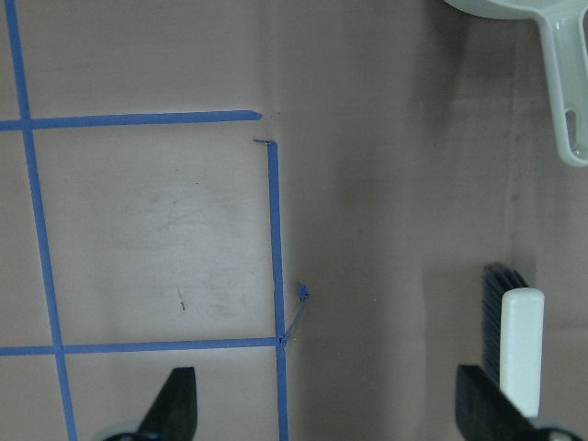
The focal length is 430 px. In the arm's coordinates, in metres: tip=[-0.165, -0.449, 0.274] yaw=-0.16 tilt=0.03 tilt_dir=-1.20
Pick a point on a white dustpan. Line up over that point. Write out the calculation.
White dustpan: pixel (558, 17)
Where the gripper would land: (306, 239)
Offset right in the picture ≈ 0.209 m
Offset up in the picture ≈ 0.194 m
Picture right, in the arm's axes = (cos(yaw), sin(yaw)) = (cos(-0.16), sin(-0.16)) = (0.987, -0.159)
Picture up, in the arm's axes = (-sin(yaw), cos(yaw)) = (0.159, 0.987)
Move = offset right × picture right + offset up × picture up = 0.209 × (0.987, -0.159) + 0.194 × (0.159, 0.987) = (0.237, 0.158) m
Target = tip + move = (-0.165, -0.449) + (0.237, 0.158) = (0.072, -0.291) m
Length of the move = √(0.237² + 0.158²) = 0.285 m
Lined up before the move (within 0.02 m)? 0.285 ≥ 0.02, so no
